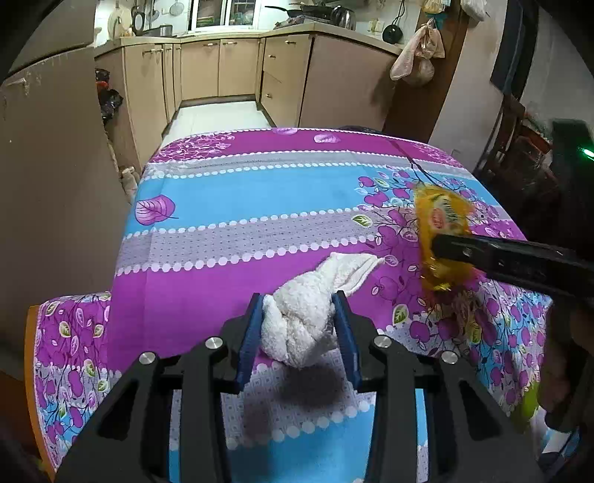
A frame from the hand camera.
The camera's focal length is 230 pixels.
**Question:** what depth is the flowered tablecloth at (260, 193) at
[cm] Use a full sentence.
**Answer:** The flowered tablecloth at (260, 193) is at a depth of 21.6 cm.

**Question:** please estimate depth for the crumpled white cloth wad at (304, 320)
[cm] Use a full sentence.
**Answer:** The depth of the crumpled white cloth wad at (304, 320) is 10.8 cm.

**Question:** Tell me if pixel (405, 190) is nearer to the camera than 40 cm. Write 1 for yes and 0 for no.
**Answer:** 1

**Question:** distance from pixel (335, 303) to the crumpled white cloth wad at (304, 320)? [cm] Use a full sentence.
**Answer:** The direct distance between pixel (335, 303) and the crumpled white cloth wad at (304, 320) works out to 1.8 cm.

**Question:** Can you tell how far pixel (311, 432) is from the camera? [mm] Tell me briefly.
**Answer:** Pixel (311, 432) lies at roughly 95 mm from the camera.

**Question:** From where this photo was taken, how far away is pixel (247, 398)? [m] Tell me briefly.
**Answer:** The depth of pixel (247, 398) is 0.104 m.

